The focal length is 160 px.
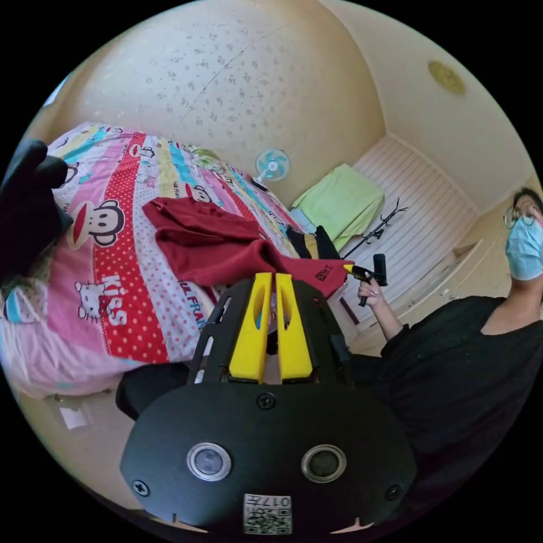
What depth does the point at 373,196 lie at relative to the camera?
1706 millimetres

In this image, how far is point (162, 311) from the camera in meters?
0.23

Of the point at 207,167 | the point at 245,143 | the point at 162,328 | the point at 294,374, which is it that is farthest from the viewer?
the point at 245,143

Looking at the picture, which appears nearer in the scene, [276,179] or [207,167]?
[207,167]

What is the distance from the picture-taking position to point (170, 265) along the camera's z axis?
0.991 ft

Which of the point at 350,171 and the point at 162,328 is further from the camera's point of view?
the point at 350,171

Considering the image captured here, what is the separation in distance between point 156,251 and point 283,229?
824 mm

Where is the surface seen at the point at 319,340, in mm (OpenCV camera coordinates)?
(23, 32, 73)

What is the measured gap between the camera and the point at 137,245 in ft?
0.89

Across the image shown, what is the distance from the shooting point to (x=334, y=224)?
201.0cm

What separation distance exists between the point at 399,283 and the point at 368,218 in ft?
3.33

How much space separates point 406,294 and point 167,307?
99.78 inches

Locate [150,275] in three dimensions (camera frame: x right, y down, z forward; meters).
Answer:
(-0.242, -0.002, 0.256)

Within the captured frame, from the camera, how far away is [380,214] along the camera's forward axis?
1858mm

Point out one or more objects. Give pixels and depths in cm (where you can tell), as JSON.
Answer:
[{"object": "small fan", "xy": [272, 165], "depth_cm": 130.8}, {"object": "bed", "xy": [130, 317]}, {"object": "red shirt", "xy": [209, 237], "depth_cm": 39.1}, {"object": "person", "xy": [453, 362]}]

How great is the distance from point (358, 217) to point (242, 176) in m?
1.51

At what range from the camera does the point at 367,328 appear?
6.567ft

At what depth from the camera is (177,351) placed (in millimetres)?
231
